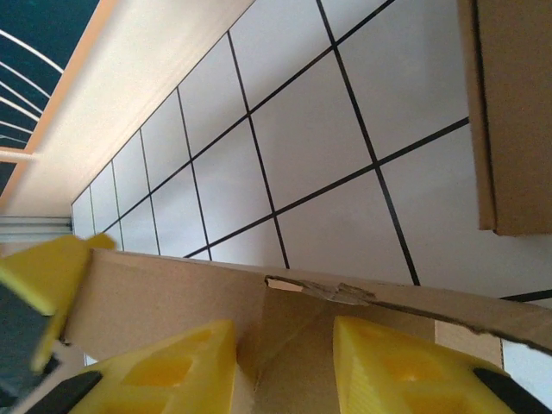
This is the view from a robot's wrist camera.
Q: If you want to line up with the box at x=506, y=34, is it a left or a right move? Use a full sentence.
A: To reach the box at x=506, y=34, the hand has to go right.
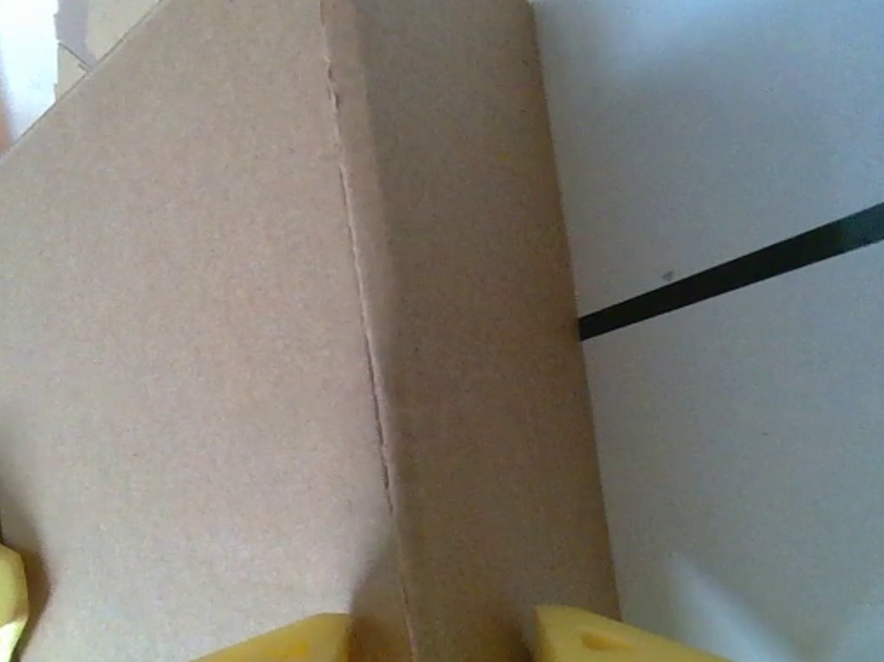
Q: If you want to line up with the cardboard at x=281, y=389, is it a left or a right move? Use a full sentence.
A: To reach the cardboard at x=281, y=389, the hand has to go left.
